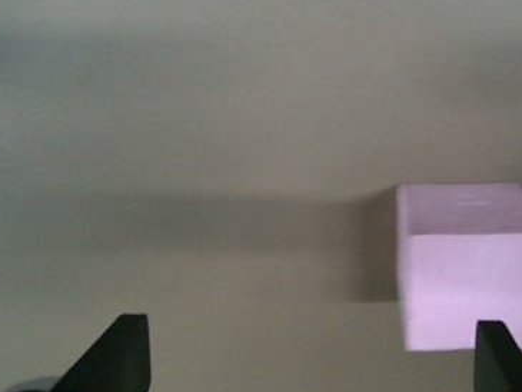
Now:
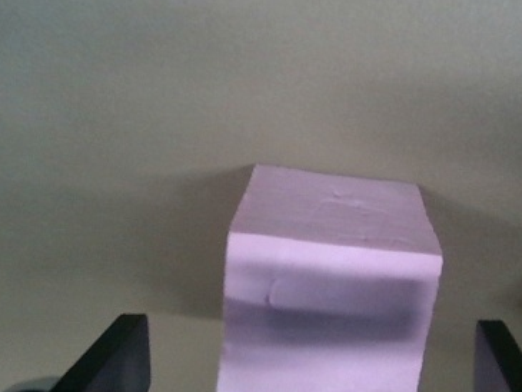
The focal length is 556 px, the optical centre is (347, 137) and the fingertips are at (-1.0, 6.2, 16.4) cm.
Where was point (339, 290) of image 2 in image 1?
[487, 266]
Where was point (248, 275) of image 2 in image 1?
[424, 264]
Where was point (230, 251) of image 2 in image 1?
[411, 249]
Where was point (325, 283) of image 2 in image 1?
[476, 263]
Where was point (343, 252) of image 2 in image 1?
[486, 239]
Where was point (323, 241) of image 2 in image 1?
[472, 233]
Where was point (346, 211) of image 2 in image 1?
[478, 209]
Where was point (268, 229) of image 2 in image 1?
[433, 230]
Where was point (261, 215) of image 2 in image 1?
[423, 221]
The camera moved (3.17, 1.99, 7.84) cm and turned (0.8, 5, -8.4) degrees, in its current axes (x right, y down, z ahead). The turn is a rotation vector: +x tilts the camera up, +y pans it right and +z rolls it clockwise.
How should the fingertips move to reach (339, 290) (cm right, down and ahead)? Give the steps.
In image 1: (487, 266)
Lens distortion: small
Without the rotation = (487, 266) rotated by (-0.8, -5, 8.4) degrees = (416, 287)
Disparity in x = 416 - 339 = 77 px
Pixels from centre = 416 - 347 = 69 px
Depth = (focal length × move right - pixels from centre × move ahead) / disparity = (556 × 3.17 - 69 × 7.84) / 77 = (1762.52 - 540.96) / 77 = 1221.56 / 77 = 15.9 cm
Right of the camera = (x - centre x) × depth / focal length = (339 - 347) × 15.9 / 556 = -0.2 cm
Down from the camera = (y - centre y) × depth / focal length = (290 - 137) × 15.9 / 556 = 4.4 cm
From the fingertips = (right, down, depth) - fingertips = (-0.2, 4.4, 15.9) - (-1.0, 6.2, 16.4) = (0.8, -1.8, -0.5) cm
Between the fingers? no
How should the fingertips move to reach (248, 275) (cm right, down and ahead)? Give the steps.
In image 1: (424, 264)
Lens distortion: small
Without the rotation = (424, 264) rotated by (-0.8, -5, 8.4) degrees = (356, 278)
Disparity in x = 356 - 248 = 108 px
Pixels from centre = 356 - 347 = 9 px
Depth = (focal length × move right - pixels from centre × move ahead) / disparity = (556 × 3.17 - 9 × 7.84) / 108 = (1762.52 - 70.56) / 108 = 1691.96 / 108 = 15.7 cm
Right of the camera = (x - centre x) × depth / focal length = (248 - 347) × 15.7 / 556 = -2.8 cm
Down from the camera = (y - centre y) × depth / focal length = (275 - 137) × 15.7 / 556 = 3.9 cm
From the fingertips = (right, down, depth) - fingertips = (-2.8, 3.9, 15.7) - (-1.0, 6.2, 16.4) = (-1.8, -2.3, -0.7) cm
Between the fingers? no
